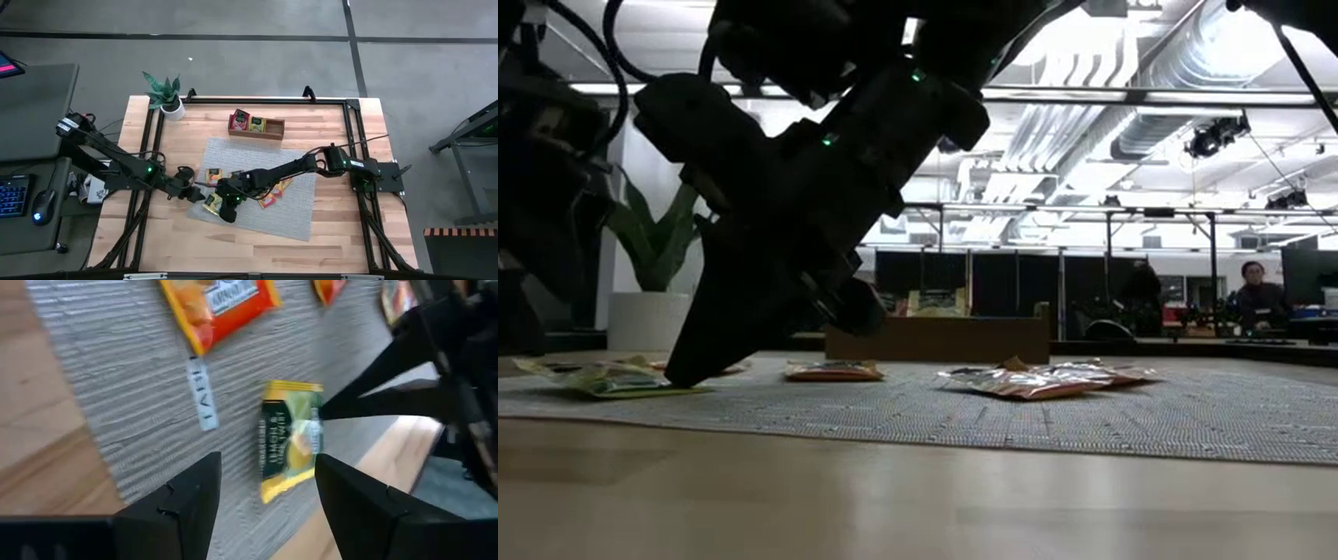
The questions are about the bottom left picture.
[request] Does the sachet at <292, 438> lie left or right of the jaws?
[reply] right
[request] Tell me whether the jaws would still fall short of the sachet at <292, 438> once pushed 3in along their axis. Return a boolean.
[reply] false
